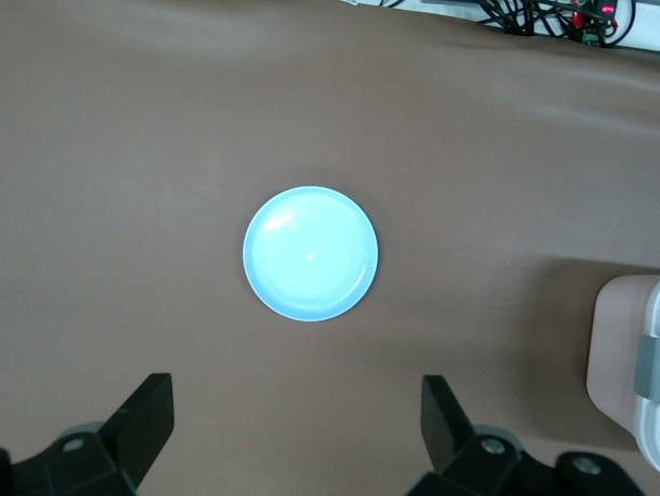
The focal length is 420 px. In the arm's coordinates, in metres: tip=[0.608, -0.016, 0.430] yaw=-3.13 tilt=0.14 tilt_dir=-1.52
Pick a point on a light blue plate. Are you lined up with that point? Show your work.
Light blue plate: pixel (309, 252)
Spot straight below the gripper: (319, 299)
Gap right in the image ≈ -0.012 m
Gap up in the image ≈ 0.066 m
Image right, in the arm's axes = (cos(yaw), sin(yaw)) = (cos(-3.13), sin(-3.13)) = (-1.000, -0.012)
Image up, in the arm's axes = (-sin(yaw), cos(yaw)) = (0.012, -1.000)
Move = gap right * image right + gap up * image up = -0.012 * (-1.000, -0.012) + 0.066 * (0.012, -1.000) = (0.013, -0.066) m
New position = tip + move = (0.608, -0.016) + (0.013, -0.066) = (0.621, -0.082) m
Distance to move = sqrt(0.013^2 + (-0.066)^2) = 0.067 m
Lined up (within 0.02 m)? 0.067 >= 0.02, so no
